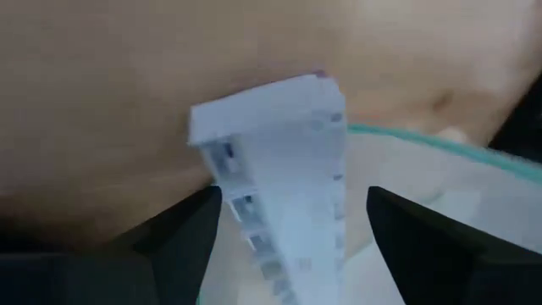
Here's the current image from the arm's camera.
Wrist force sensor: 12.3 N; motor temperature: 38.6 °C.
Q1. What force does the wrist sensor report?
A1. The wrist sensor reports a force of 12.3 N.

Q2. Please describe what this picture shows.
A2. The picture shows a blurry close view of a pale object with notched sides, next to a whitish item with a green rim on a brown surface.

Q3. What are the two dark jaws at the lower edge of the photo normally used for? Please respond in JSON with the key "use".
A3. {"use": "gripping and holding objects"}

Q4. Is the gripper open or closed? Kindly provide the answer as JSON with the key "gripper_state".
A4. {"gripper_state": "open"}

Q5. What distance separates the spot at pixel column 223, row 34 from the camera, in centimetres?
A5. 9.5

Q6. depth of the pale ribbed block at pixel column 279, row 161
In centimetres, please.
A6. 10.9

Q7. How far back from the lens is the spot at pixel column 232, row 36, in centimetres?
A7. 9.7

